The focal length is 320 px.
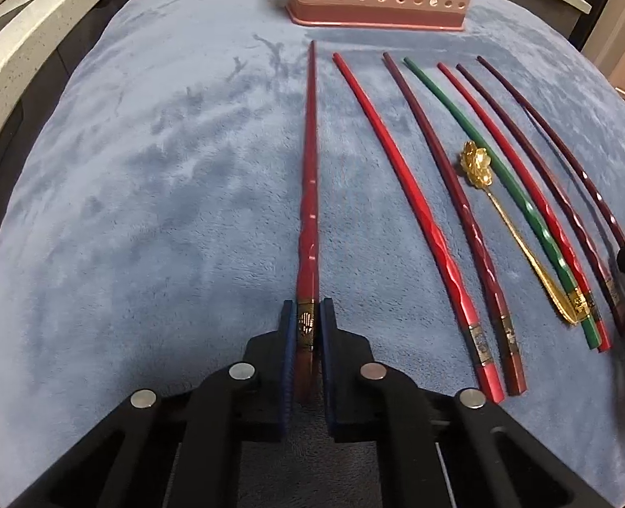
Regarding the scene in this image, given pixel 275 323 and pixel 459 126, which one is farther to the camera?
pixel 459 126

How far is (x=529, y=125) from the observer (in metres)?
0.192

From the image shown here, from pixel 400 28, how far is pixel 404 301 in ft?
0.832

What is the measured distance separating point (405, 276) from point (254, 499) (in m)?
0.114

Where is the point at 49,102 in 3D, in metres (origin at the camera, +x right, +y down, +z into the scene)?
(-0.267, -0.145, 0.216)

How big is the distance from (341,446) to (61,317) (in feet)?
0.436

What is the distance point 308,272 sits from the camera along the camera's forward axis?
133mm

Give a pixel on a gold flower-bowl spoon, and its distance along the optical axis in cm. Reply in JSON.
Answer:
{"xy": [476, 164], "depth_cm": 15.8}

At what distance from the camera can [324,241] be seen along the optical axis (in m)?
0.142

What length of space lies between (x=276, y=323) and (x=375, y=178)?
0.286 feet

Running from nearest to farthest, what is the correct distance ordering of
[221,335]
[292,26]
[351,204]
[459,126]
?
[221,335]
[351,204]
[459,126]
[292,26]

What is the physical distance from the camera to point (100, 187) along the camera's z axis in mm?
143

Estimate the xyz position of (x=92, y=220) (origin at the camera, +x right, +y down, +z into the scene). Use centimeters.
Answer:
(-11.0, -1.4, 13.4)

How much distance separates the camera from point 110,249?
12.9 cm

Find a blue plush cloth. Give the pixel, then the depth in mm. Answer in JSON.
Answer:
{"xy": [149, 198], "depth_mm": 142}

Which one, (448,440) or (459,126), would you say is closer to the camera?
(448,440)

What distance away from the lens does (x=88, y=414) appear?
101mm

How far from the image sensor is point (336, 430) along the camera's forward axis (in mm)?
70

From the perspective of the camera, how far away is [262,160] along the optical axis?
6.20 inches
